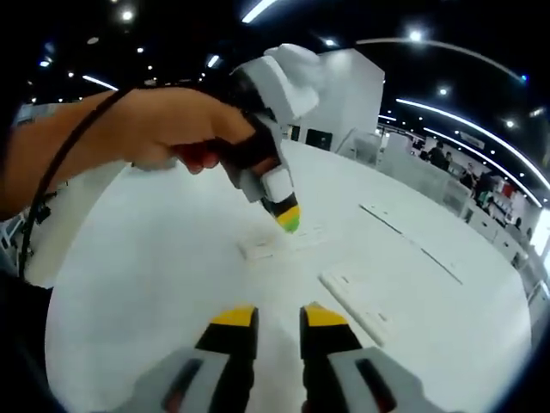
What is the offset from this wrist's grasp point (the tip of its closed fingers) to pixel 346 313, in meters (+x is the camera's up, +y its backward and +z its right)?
(-0.035, -0.018, 0.056)

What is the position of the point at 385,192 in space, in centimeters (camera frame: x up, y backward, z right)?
(8.6, -52.1, 36.3)

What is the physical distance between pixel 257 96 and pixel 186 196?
256mm

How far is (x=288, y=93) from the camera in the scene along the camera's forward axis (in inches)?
4.28

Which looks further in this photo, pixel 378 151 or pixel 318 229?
pixel 378 151

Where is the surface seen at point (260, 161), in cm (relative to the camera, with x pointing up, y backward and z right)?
(4.2, -12.9, -1.1)

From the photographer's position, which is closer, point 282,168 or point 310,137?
point 282,168

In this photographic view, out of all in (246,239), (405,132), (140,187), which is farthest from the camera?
(405,132)

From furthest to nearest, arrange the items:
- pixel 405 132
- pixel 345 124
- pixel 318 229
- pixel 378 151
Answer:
pixel 405 132, pixel 345 124, pixel 378 151, pixel 318 229

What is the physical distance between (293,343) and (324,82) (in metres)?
3.217

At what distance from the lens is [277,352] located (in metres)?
0.110

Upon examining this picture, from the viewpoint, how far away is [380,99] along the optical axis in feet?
7.497

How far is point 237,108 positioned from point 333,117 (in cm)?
281.7

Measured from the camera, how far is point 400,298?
16.0 centimetres

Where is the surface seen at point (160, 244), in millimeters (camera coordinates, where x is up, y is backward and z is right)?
(-33, -189, -142)

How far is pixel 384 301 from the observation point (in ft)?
0.516

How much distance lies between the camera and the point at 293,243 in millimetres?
233

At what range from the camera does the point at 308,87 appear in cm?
11.9

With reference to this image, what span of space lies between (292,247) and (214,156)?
14.3cm

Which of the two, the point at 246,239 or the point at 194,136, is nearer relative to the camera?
the point at 194,136

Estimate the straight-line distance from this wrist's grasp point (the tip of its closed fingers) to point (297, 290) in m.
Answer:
0.044

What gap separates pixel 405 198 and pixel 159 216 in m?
0.695

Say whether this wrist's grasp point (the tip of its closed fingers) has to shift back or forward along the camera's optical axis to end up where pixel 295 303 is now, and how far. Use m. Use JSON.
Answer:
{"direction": "forward", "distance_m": 0.026}

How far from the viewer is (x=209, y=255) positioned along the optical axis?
19.1 cm

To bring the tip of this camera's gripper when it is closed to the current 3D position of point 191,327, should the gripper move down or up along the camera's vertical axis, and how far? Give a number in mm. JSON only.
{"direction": "down", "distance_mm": 32}

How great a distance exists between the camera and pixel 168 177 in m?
0.384
